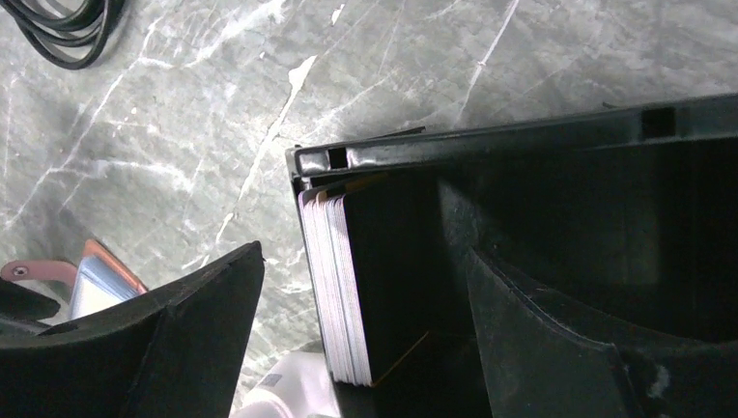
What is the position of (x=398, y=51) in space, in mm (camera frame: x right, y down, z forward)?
(14, -76, 200)

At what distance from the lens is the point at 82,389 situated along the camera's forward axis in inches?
2.40

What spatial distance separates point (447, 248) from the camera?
21.2 centimetres

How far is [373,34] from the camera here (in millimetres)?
203

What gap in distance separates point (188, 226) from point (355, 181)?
6.41 inches

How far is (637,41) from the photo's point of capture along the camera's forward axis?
0.522 ft

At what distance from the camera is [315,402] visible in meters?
0.233

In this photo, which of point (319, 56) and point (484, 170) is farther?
point (319, 56)

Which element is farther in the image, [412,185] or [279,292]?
[279,292]

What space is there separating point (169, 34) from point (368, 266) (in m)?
0.197

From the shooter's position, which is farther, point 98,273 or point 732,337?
point 98,273

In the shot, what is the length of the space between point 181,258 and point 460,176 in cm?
21.1

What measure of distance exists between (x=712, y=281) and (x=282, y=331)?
0.231 metres

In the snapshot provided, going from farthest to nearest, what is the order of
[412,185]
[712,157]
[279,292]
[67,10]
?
[67,10]
[279,292]
[412,185]
[712,157]

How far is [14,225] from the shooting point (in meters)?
0.388

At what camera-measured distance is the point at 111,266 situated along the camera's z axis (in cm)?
33.8

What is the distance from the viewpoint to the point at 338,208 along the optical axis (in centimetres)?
16.9

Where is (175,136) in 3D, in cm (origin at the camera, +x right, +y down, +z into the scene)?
(-12.7, -4.8, 27.6)

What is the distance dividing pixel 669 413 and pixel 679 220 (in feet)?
0.486

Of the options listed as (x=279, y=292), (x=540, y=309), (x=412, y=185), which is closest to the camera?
(x=540, y=309)

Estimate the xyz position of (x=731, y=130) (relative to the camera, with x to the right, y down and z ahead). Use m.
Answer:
(0.085, -0.018, 0.095)

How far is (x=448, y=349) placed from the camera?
20.9 centimetres

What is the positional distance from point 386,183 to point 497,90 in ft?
0.214
